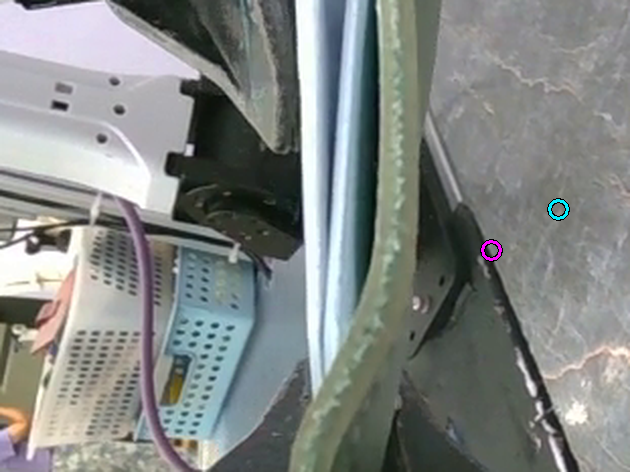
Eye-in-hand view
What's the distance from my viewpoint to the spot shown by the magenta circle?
43.6 centimeters
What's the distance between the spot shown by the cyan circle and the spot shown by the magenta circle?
5.8 centimeters
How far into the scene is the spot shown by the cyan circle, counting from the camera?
38.5 centimeters
